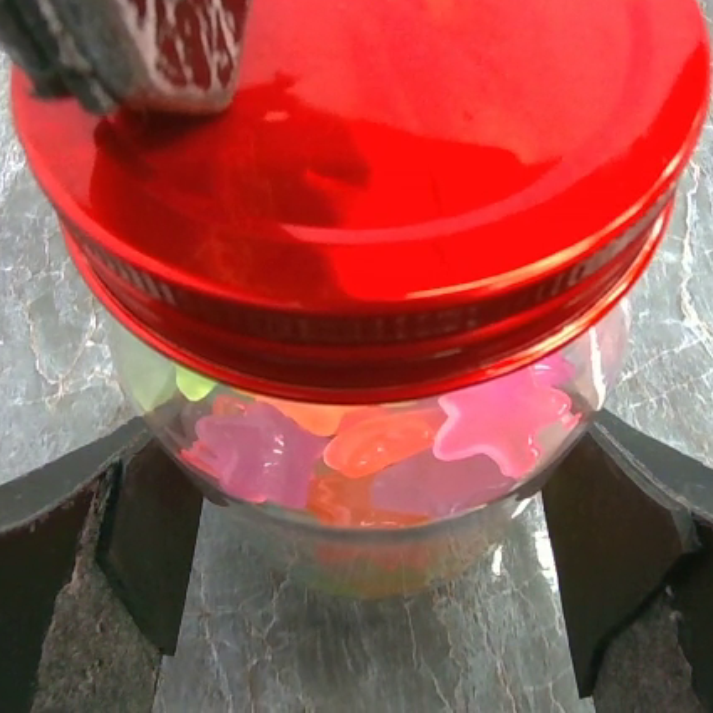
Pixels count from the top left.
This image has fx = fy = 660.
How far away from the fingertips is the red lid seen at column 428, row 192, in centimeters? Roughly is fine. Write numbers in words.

Ten centimetres

